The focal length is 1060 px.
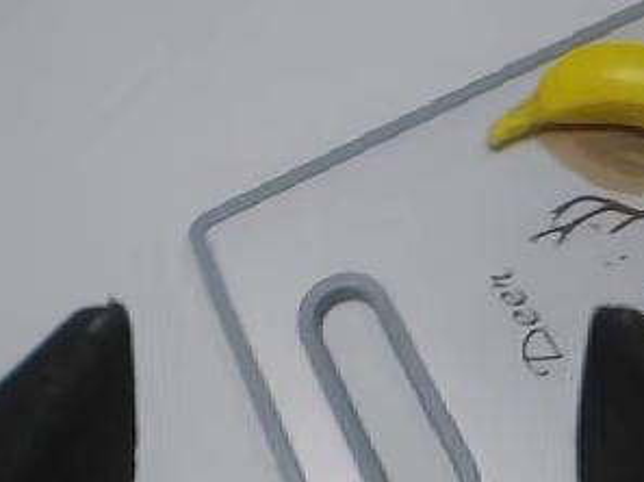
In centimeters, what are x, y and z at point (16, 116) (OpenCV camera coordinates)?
(-15.7, -6.4, 54.5)

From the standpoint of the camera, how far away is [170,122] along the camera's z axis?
524 millimetres

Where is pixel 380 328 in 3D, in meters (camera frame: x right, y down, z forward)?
(0.025, 0.036, 0.453)

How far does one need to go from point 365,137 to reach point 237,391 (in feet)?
0.420

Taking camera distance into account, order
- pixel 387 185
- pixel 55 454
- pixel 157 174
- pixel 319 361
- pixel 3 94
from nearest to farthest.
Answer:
1. pixel 55 454
2. pixel 319 361
3. pixel 387 185
4. pixel 157 174
5. pixel 3 94

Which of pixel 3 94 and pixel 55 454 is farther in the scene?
pixel 3 94

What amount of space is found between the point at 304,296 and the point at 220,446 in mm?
69

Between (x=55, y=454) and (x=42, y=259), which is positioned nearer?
(x=55, y=454)

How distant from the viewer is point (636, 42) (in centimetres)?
48.6

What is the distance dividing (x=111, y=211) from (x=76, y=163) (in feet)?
0.117

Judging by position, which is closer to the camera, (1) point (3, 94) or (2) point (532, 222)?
(2) point (532, 222)

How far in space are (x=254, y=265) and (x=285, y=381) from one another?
55 mm

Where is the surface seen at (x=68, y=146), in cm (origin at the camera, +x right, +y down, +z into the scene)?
(-12.6, -4.7, 53.0)

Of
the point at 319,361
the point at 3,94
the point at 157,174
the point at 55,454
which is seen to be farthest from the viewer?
the point at 3,94

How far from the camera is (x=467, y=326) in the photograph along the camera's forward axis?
0.443 m

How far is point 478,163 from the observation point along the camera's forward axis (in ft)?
1.557

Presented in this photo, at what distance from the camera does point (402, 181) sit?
1.572 ft

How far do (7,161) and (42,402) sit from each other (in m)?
0.453

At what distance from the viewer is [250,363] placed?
1.499ft

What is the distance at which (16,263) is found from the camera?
0.506 metres

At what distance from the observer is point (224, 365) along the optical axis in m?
0.461

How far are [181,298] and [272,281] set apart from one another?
0.042m

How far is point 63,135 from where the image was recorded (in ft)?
1.749
